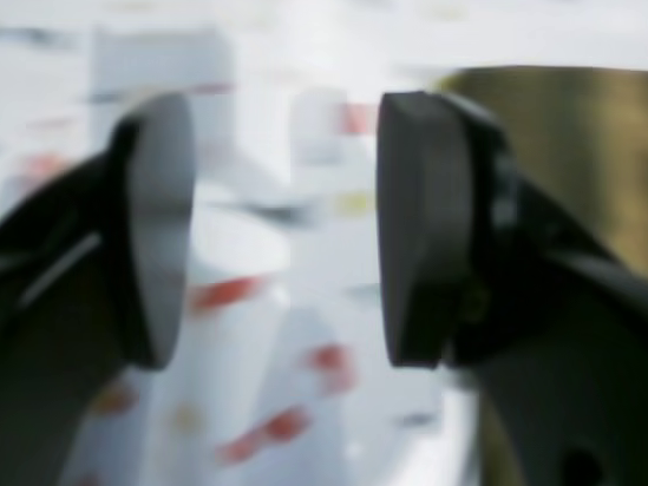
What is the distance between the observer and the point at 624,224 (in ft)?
0.510

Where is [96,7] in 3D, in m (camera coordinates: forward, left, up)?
(0.172, 0.064, 0.066)

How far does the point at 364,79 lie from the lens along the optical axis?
6.53 inches

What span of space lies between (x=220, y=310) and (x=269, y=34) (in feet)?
0.244

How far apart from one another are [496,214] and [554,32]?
0.342ft

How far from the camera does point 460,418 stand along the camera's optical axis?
15.7cm

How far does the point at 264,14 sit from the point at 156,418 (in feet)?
0.355

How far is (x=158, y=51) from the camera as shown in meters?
0.170

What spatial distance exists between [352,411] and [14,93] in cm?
12.4

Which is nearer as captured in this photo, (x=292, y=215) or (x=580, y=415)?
(x=580, y=415)

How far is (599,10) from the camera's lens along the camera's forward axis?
6.43 inches

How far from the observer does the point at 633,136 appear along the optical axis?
0.158 m

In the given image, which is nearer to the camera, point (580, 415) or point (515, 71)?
point (580, 415)

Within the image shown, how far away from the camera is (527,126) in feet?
0.528

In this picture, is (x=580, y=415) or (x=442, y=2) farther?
(x=442, y=2)

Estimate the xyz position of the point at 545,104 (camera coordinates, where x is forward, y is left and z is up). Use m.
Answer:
(0.161, -0.056, 0.035)

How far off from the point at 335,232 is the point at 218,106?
1.80 inches

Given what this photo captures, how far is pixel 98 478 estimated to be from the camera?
0.523ft

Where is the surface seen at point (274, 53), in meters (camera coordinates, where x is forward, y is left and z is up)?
(0.168, 0.013, 0.051)

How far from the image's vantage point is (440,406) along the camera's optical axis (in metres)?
0.158

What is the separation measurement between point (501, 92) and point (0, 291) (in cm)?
13.0
